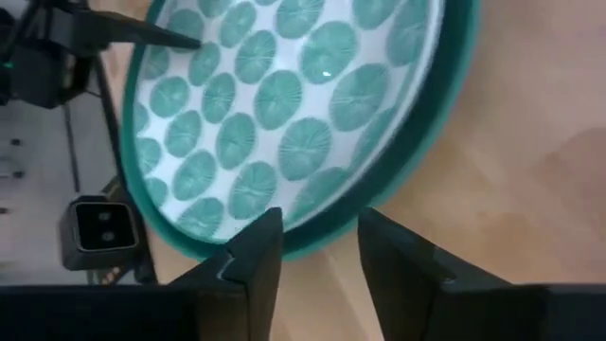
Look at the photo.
how far forward must the claw go to be level with the teal-green dish at (306, 238)
[millimetres] No need to be exact. Return JSON.
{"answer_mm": 25}
Seen from my wrist camera, is the teal-green dish at (306, 238) above or below my line, and how far? [millimetres] No need to be exact. Return JSON. Count down as positive.
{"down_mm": 23}
